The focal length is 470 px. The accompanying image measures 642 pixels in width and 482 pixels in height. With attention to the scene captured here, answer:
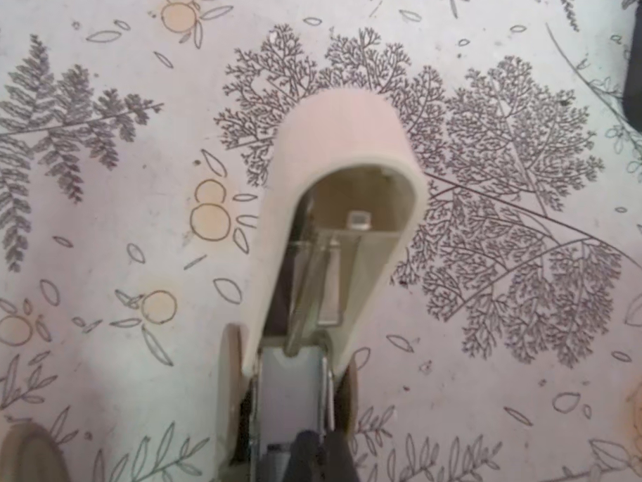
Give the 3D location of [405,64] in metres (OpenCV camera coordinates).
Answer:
(0.027, -0.053, 0.147)

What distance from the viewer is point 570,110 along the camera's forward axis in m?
0.154

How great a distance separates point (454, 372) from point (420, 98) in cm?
7.7

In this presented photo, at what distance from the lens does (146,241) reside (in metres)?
0.126

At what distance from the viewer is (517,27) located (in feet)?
0.512

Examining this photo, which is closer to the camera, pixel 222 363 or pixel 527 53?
pixel 222 363

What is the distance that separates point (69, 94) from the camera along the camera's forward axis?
12.9 centimetres

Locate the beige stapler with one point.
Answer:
[340,160]

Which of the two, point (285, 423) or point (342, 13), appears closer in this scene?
point (285, 423)

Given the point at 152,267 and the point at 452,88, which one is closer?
the point at 152,267

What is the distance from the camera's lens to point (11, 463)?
94 mm

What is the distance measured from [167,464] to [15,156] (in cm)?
8.4

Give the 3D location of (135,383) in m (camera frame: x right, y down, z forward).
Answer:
(-0.046, 0.032, 0.121)

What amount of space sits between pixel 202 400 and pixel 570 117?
0.138m

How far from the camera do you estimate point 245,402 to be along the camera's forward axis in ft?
0.358

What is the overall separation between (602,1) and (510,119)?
0.062m

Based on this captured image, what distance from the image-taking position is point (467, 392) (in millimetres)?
133

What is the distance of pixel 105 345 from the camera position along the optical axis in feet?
0.397
